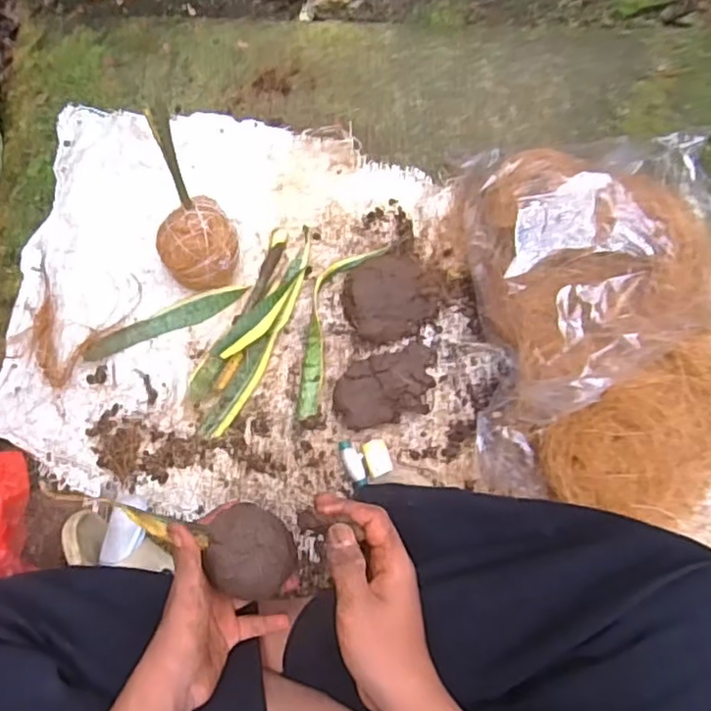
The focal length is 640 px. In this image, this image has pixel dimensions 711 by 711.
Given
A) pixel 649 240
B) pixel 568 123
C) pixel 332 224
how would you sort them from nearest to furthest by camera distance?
pixel 649 240 → pixel 332 224 → pixel 568 123

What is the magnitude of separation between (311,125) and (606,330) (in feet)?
1.540

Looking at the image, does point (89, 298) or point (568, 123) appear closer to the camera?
point (89, 298)

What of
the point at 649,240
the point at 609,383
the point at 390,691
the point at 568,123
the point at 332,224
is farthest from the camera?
the point at 568,123

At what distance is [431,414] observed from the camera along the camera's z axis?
0.767 meters

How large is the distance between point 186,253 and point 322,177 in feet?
0.784

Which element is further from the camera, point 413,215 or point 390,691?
point 413,215

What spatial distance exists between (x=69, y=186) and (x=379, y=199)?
1.318ft

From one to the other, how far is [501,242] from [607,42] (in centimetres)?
46.3

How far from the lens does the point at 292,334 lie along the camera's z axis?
0.772m

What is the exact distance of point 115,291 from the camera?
0.743 metres

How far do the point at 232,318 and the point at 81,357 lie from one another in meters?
0.185

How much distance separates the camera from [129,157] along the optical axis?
819 millimetres

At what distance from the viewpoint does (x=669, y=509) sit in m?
0.721

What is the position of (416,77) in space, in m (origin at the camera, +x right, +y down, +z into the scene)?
(0.076, -0.397, 0.948)

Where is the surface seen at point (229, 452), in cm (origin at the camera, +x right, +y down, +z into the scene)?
(-14.8, 11.0, 71.2)

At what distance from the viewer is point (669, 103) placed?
3.241 feet

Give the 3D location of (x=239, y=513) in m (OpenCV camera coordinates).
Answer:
(-0.094, 0.123, 0.490)

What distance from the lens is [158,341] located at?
74.2 cm

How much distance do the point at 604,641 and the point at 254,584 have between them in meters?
0.241

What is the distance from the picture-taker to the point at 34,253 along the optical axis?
74.0cm

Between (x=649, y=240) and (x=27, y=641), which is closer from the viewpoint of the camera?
(x=27, y=641)

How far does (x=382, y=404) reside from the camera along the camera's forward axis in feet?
2.417
